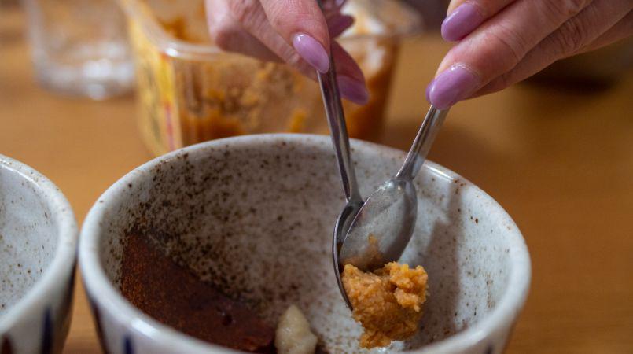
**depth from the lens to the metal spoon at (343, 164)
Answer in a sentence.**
From the lens, the metal spoon at (343, 164) is about 12.9 inches away.

